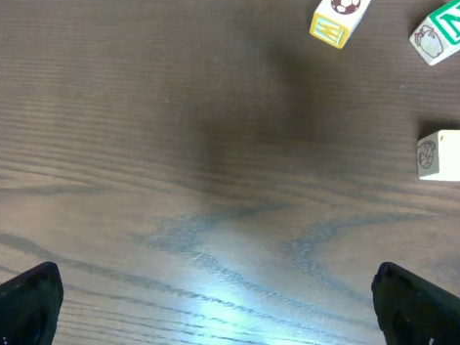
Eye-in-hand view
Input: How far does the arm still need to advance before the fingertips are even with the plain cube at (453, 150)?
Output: 119 mm.
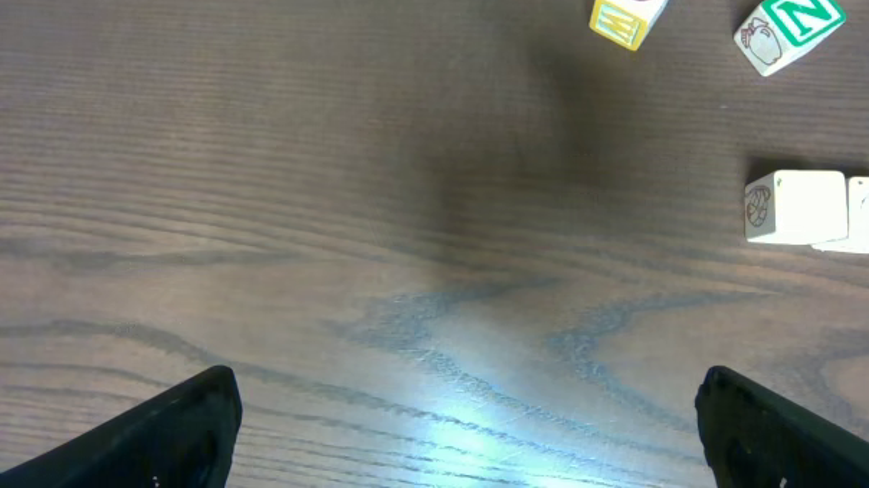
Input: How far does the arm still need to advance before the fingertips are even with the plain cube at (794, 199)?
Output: 122 mm.
